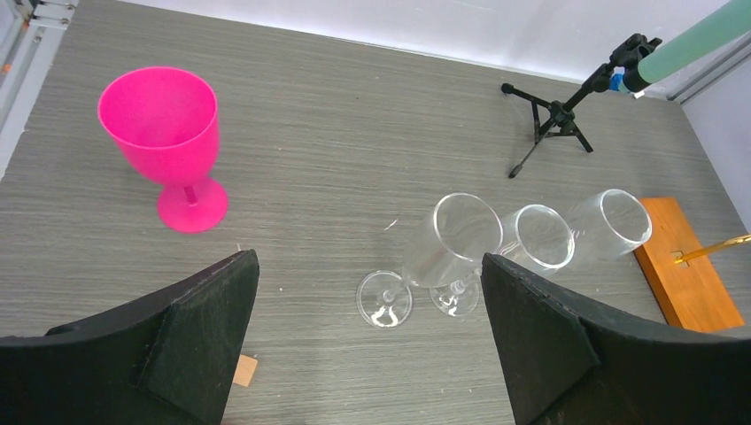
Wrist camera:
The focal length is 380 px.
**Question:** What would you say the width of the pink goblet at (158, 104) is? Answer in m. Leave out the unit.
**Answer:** 0.079

